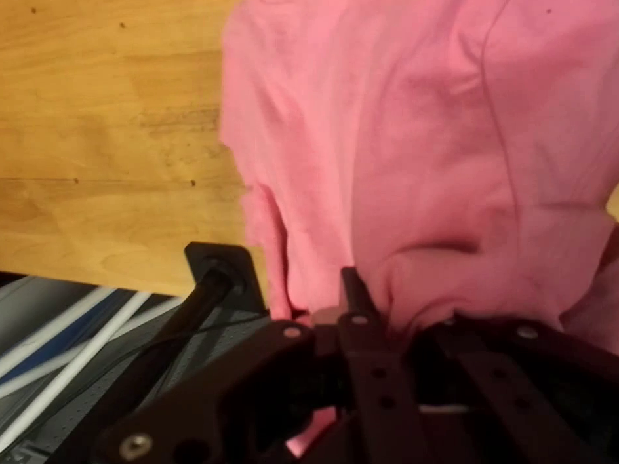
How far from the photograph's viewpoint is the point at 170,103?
409 millimetres

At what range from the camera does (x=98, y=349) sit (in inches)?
55.22

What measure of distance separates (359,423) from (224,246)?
40.5 cm

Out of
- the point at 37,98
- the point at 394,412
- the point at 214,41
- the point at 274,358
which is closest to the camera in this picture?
the point at 394,412

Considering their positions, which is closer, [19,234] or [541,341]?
[541,341]

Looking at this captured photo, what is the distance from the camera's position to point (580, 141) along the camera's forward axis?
18.3cm

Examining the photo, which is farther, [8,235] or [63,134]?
[8,235]

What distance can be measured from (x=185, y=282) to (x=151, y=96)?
216 mm

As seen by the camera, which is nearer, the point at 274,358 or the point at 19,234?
the point at 274,358

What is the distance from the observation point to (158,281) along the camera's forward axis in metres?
0.557

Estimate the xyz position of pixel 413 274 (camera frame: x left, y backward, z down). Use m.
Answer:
(-0.039, -0.184, 0.016)

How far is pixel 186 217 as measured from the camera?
1.577 feet

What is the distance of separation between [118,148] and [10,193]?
209mm

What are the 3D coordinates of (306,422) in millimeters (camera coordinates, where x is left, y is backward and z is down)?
(1, -123, 49)

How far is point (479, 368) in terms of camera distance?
0.100m

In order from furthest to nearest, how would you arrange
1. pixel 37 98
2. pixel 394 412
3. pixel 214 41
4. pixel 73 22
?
pixel 37 98, pixel 73 22, pixel 214 41, pixel 394 412

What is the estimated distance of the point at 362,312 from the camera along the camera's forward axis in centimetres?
13.3

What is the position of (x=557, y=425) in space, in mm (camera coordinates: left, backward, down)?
(-41, -83, 33)

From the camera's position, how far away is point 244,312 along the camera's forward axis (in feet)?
1.709

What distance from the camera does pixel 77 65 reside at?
422 mm

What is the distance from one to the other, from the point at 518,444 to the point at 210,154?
0.381 m

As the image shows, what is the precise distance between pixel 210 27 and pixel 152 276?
30.7 cm

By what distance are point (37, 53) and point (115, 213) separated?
6.78 inches
